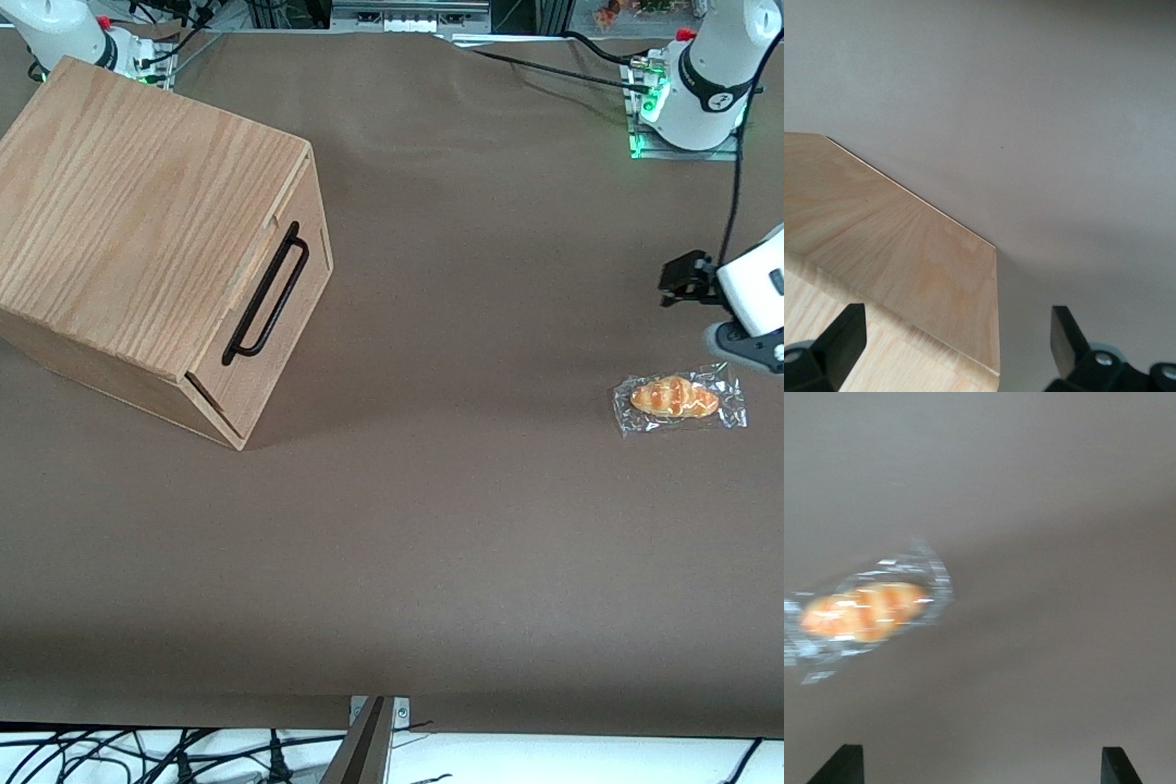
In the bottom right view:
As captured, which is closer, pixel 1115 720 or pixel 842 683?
pixel 842 683

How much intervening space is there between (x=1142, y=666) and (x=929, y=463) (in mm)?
378

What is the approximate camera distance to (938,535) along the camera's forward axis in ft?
1.529

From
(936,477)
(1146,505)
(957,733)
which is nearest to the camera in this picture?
(936,477)

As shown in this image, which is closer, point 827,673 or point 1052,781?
point 827,673

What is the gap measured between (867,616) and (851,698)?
12.1cm

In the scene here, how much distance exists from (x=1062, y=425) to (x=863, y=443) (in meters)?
0.214

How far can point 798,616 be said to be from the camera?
0.470 metres

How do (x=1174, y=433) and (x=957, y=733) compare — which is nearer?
(x=1174, y=433)

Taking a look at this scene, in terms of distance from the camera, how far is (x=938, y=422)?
1.434 ft

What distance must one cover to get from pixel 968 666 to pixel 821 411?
0.322 metres

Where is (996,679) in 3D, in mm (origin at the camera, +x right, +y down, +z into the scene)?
(22, 117, 517)

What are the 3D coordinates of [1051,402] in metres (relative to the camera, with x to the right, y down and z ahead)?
(0.078, -0.202, 0.442)

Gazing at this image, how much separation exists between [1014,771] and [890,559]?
33.3 cm

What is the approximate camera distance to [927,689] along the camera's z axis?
0.509m

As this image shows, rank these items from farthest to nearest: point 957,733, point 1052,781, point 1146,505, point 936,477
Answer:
point 1052,781, point 957,733, point 1146,505, point 936,477

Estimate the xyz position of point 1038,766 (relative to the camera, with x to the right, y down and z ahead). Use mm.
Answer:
(82, 251, 554)

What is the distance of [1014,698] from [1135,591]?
210 mm

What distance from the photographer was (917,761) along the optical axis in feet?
1.741

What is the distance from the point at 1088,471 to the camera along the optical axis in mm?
465

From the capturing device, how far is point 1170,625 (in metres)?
0.527

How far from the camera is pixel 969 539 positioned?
0.471m

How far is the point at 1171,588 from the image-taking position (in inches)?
20.19
